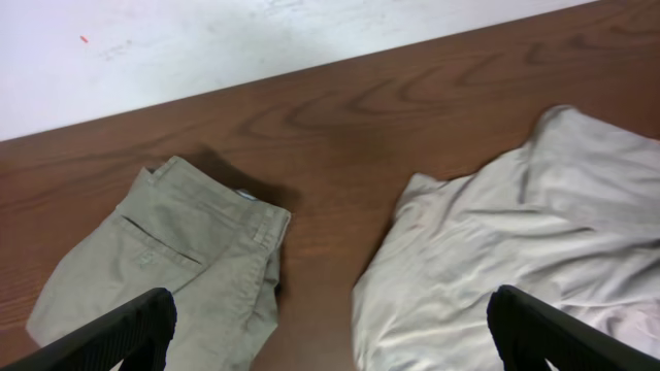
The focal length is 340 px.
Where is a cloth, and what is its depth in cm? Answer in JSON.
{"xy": [187, 240], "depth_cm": 41.7}
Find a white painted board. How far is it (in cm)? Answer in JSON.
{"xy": [168, 51], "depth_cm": 53.6}
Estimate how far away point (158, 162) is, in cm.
59.7
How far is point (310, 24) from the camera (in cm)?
54.6
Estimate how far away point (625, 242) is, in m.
0.47
